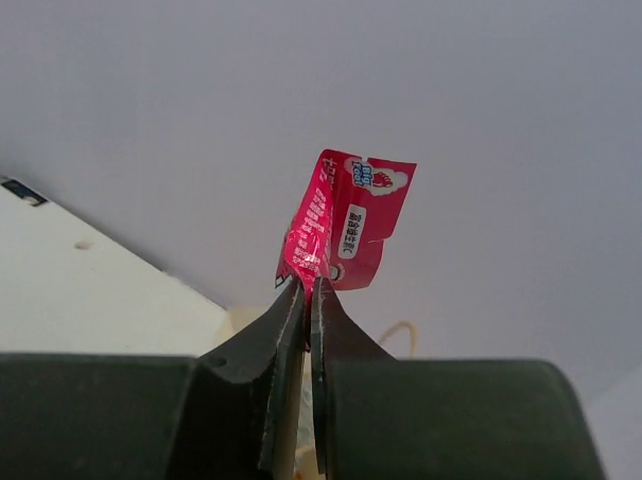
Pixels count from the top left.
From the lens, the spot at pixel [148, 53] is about 0.64 m away.
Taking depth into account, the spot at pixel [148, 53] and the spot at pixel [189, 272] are 0.41 m apart.
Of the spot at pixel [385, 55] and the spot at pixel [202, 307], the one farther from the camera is the spot at pixel [202, 307].
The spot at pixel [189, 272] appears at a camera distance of 0.84 m.
